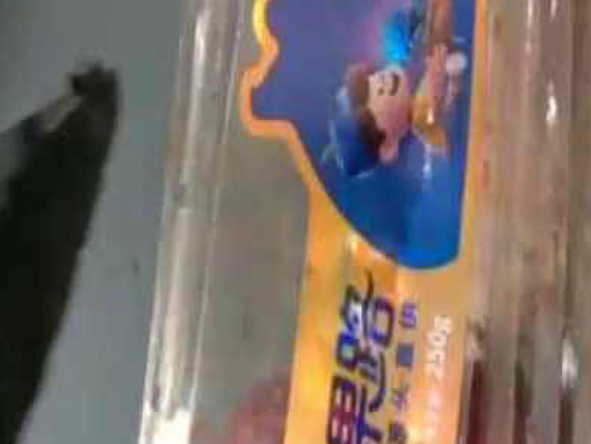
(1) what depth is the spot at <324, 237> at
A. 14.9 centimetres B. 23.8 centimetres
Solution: A
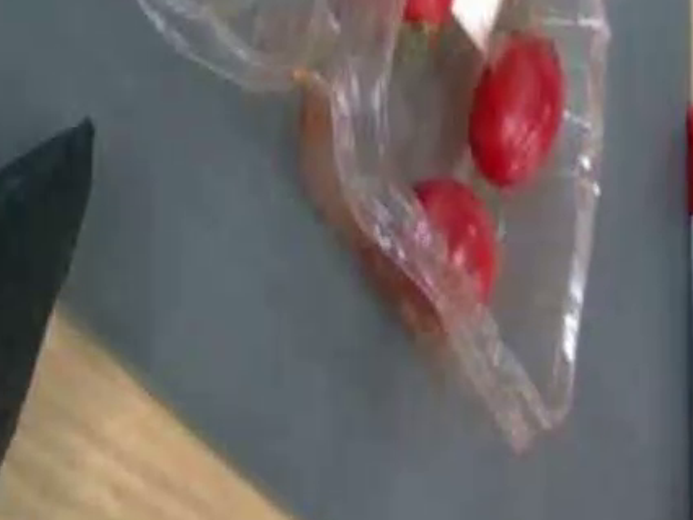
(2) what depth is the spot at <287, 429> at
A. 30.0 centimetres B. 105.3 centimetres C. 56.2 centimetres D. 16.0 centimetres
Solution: D
